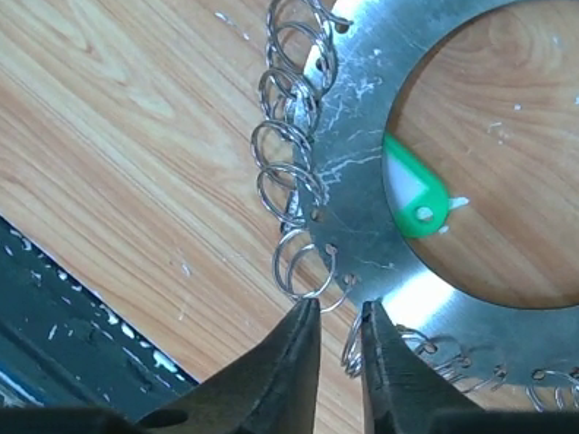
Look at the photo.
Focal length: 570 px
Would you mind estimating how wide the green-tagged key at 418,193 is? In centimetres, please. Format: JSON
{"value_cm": 1.5}

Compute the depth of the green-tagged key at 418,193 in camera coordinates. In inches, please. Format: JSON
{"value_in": 6.6}

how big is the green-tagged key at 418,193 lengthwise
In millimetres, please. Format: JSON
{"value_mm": 26}

